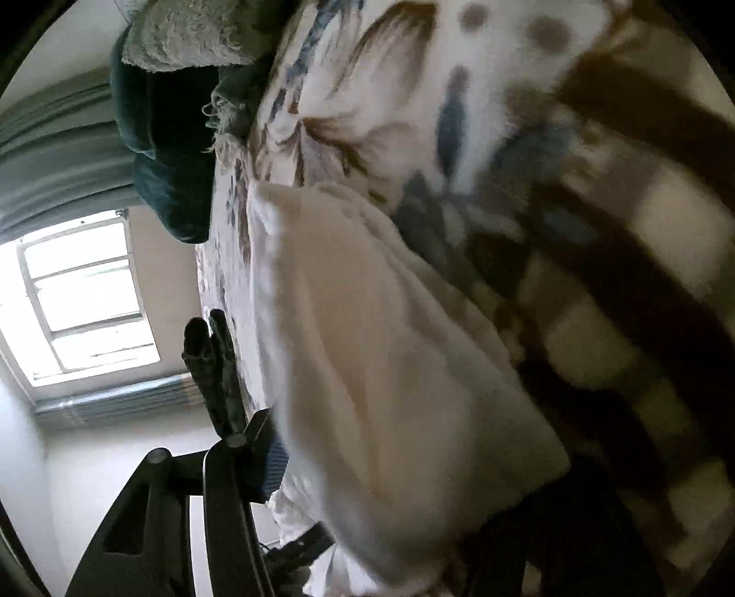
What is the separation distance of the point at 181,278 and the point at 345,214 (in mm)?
1811

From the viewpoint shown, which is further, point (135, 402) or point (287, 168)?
point (135, 402)

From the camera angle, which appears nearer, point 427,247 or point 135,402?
point 427,247

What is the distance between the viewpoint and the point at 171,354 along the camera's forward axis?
176.6 cm

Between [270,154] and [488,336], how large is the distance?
18.7cm

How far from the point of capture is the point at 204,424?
224.2cm

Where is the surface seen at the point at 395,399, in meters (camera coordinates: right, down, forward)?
(0.007, 0.021, 0.065)

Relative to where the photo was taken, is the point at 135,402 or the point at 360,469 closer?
the point at 360,469

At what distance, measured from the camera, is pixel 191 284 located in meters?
1.54

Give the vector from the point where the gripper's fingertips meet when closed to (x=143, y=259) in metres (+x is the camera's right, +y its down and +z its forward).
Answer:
(-1.326, -0.341, 1.136)

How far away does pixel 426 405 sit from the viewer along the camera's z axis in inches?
2.42

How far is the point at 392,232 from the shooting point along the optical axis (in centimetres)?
7.9

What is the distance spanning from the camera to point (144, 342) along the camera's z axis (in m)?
1.75

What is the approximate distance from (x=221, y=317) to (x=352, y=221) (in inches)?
19.33

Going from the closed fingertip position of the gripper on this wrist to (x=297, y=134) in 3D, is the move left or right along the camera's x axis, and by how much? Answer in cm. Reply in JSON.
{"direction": "left", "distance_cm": 3.9}

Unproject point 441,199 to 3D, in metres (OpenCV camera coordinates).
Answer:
(0.019, -0.029, 0.067)

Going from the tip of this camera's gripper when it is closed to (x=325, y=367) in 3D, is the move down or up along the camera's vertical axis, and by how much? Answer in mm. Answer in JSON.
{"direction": "up", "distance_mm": 22}

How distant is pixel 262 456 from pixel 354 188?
0.312 ft

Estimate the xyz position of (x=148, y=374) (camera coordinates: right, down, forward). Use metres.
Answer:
(-1.974, 0.566, 1.941)

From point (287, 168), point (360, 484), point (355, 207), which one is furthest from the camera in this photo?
point (287, 168)

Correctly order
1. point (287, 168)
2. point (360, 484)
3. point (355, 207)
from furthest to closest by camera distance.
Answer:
point (287, 168) → point (355, 207) → point (360, 484)

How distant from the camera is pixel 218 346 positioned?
0.48 metres

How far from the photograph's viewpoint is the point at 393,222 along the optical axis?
83 mm

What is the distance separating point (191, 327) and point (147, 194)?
43.1 centimetres

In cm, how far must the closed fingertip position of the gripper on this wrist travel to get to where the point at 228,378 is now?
43.9

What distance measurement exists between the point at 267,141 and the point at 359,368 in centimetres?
19.5

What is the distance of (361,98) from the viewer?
8.3 centimetres
